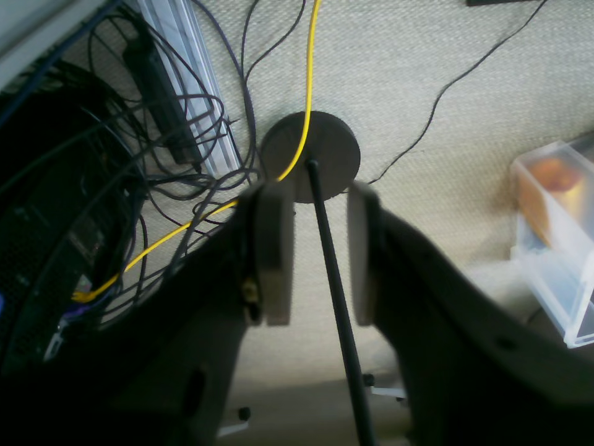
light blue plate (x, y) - light blue plate not found
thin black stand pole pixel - <334, 266>
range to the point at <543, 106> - 68.1 cm
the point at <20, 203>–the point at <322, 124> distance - 47.5 cm
